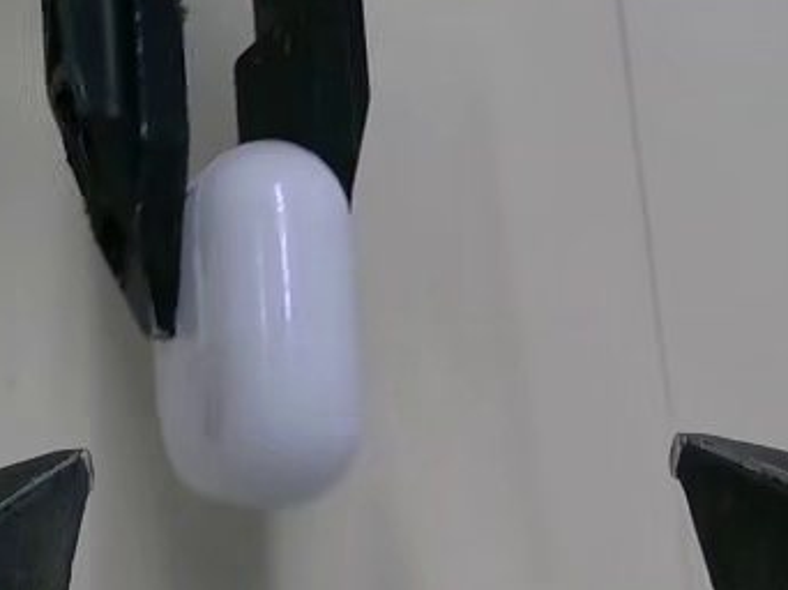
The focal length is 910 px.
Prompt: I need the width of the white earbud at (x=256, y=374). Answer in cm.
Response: 2.4 cm

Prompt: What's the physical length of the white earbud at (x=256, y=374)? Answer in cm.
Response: 5.2 cm

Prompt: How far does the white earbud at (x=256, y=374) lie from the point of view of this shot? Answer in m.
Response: 0.115 m

